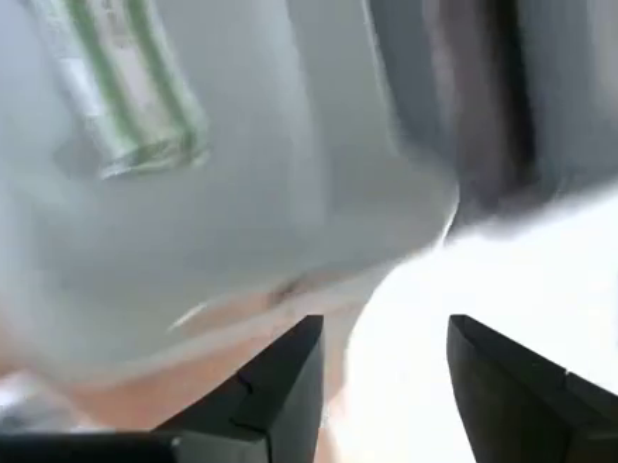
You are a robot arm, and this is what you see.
Robot gripper question: is the green strip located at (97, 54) more than 0.3 m from the fingertips in a straight line?
No.
Would the gripper fingertips overshoot the green-and-white strip packet given a forward move of 0.12 m?
Yes.
If the gripper moves to the left, does it get farther from the green-and-white strip packet?
No.
